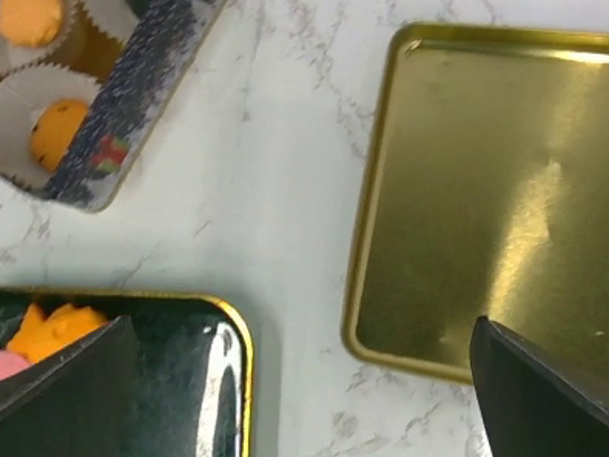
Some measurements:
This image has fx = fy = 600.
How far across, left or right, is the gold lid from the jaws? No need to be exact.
12 cm to the right to line up with the gold lid.
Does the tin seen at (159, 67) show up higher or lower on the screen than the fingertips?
The tin seen at (159, 67) is higher in the 2D image.
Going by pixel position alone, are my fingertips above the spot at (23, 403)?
Yes.
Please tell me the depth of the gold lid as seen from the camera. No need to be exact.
The gold lid sits about 29 cm away.
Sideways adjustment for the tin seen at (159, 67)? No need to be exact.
Around 7 cm to the left.
